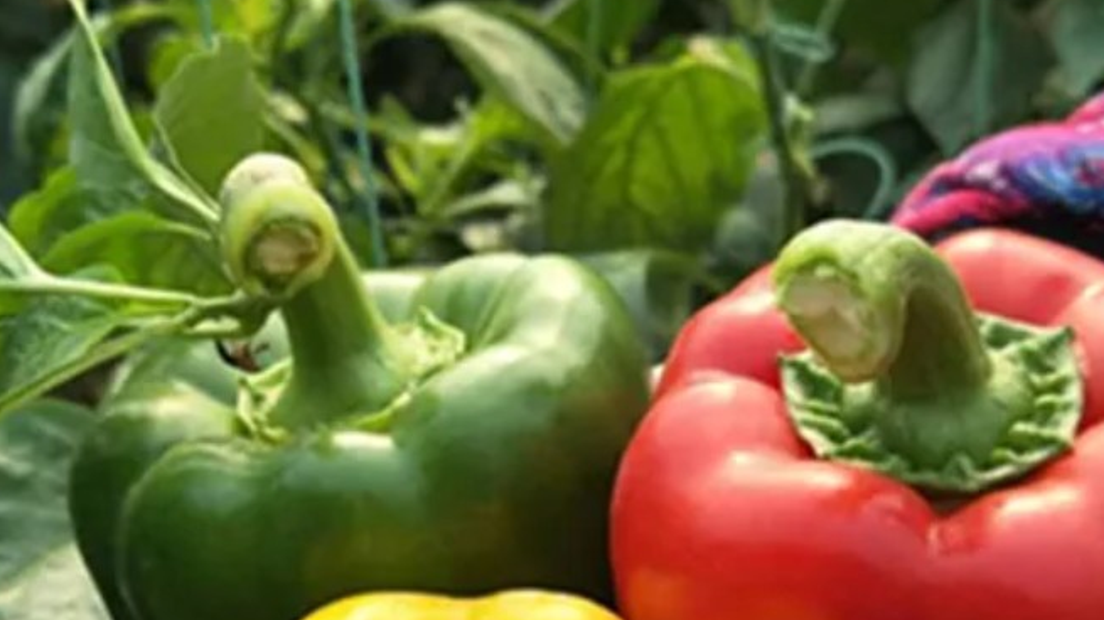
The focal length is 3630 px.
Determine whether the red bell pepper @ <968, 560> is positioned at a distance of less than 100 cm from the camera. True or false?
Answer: True.
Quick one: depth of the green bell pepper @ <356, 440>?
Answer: 49.6 cm.
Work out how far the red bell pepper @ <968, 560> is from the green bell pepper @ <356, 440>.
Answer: 8.7 cm.
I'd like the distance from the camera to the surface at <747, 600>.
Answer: 46.7 cm.
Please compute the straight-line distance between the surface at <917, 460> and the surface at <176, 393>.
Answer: 10.8 cm.
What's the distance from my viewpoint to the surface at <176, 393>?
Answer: 51.7 cm.
